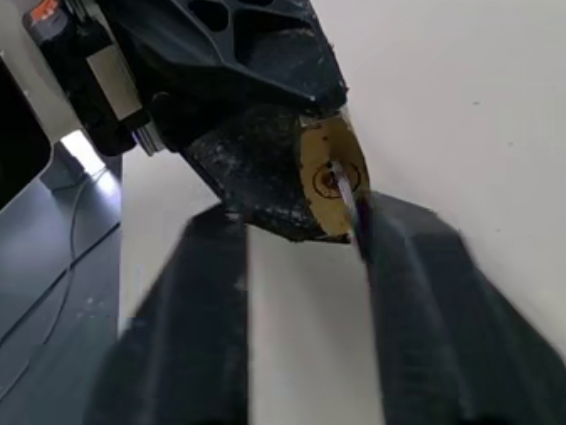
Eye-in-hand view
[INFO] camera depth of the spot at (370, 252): 8.8 cm
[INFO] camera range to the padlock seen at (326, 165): 10.7 cm
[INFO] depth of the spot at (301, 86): 10.1 cm
